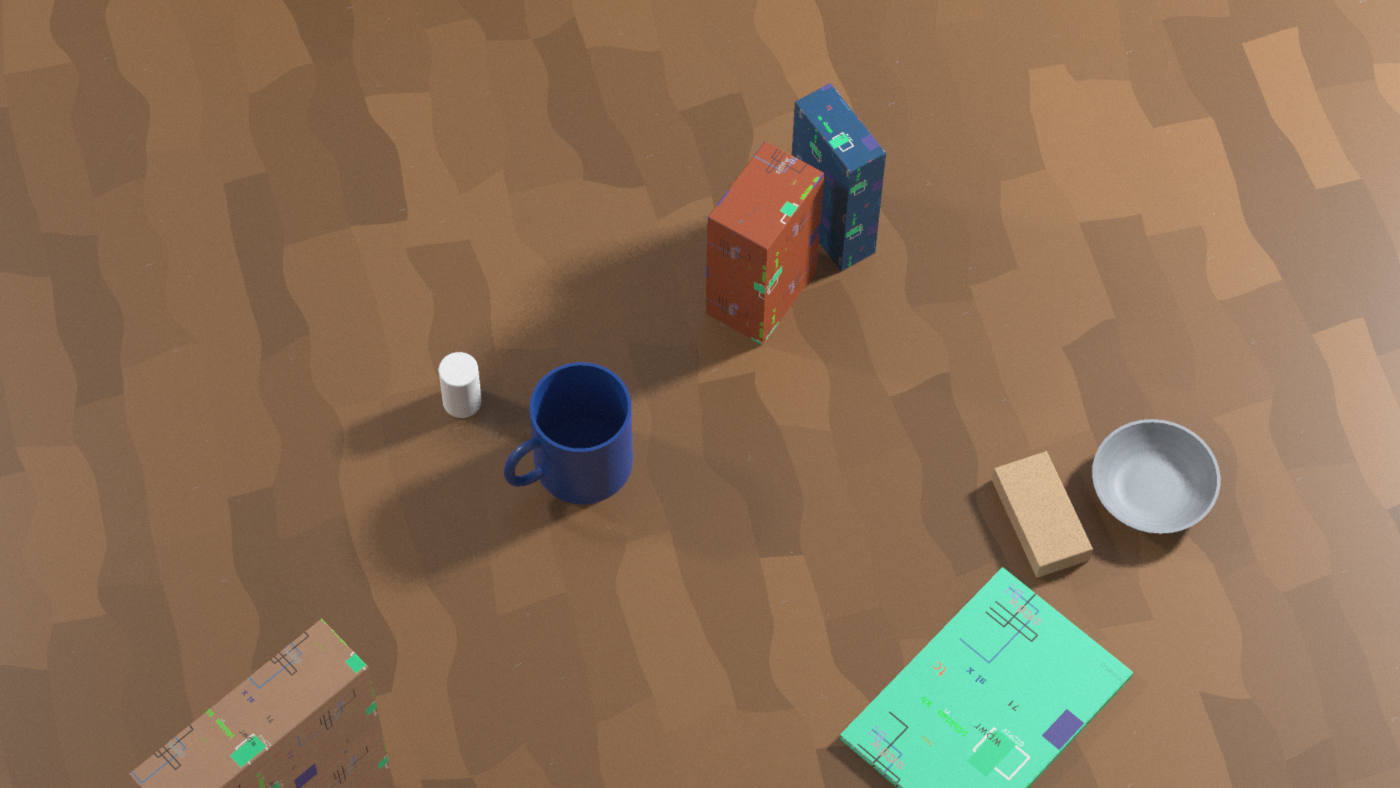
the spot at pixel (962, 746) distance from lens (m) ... 2.7
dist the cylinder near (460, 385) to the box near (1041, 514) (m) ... 0.5
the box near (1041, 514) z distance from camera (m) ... 2.8
